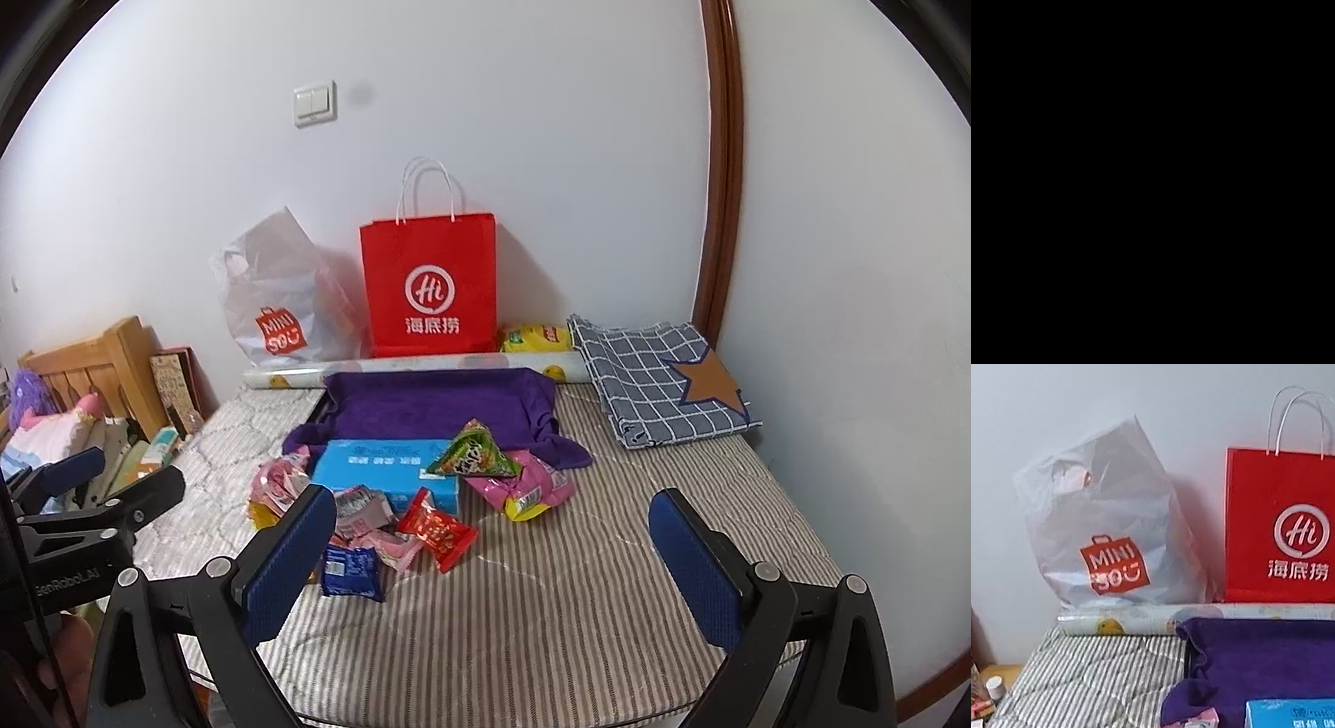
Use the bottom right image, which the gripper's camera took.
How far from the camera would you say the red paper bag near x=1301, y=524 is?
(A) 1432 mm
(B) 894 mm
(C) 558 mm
(C)
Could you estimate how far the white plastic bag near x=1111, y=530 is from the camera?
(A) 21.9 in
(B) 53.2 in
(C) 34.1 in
(A)
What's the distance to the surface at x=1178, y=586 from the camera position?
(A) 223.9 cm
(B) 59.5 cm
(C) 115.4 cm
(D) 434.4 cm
(B)
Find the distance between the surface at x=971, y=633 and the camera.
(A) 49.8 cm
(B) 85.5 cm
(B)
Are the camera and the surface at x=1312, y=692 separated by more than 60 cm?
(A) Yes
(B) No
(B)
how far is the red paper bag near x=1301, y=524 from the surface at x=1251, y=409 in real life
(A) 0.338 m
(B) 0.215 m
(B)
